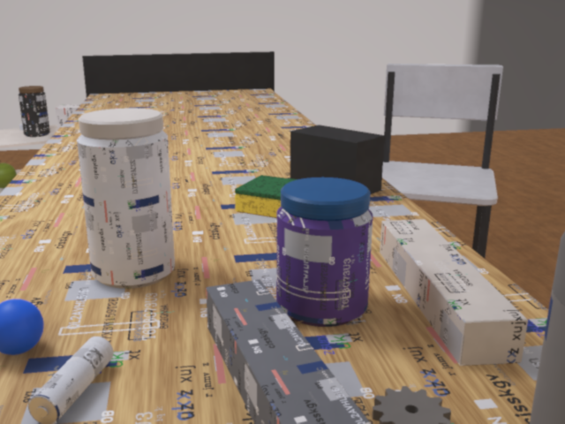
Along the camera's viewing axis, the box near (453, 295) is 44.6 cm out.
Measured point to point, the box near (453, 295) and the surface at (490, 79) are 201.0 cm apart.
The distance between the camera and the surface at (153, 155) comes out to 49.8 cm.
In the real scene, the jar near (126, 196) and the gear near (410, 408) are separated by 27.7 cm, point to point.
